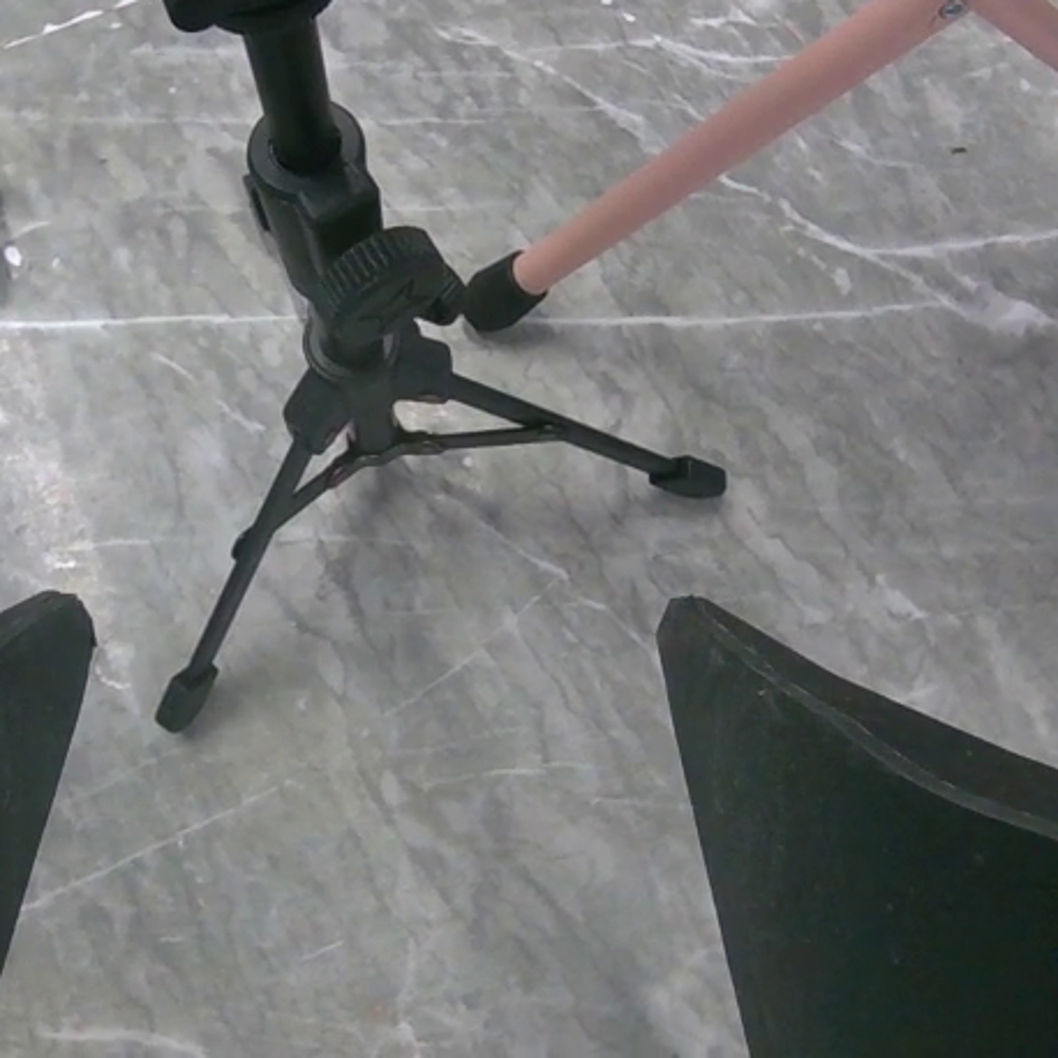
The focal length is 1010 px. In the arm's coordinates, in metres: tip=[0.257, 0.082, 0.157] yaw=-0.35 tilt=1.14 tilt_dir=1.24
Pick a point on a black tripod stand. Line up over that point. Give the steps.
Black tripod stand: pixel (368, 271)
Spot straight below the gripper: (414, 701)
Error right in the picture: about -0.003 m
Error up in the picture: about 0.068 m
Picture right, in the arm's axes = (cos(yaw), sin(yaw)) = (cos(-0.35), sin(-0.35)) = (0.939, -0.343)
Picture up, in the arm's axes = (-sin(yaw), cos(yaw)) = (0.343, 0.939)
Move = error right * picture right + error up * picture up = -0.003 * (0.939, -0.343) + 0.068 * (0.343, 0.939) = (0.021, 0.065) m
Goal = tip + move = (0.257, 0.082) + (0.021, 0.065) = (0.278, 0.147) m
Distance to move = sqrt(0.021^2 + 0.065^2) = 0.068 m
Lined up to begin with (within 0.02 m)? 0.068 >= 0.02, so no
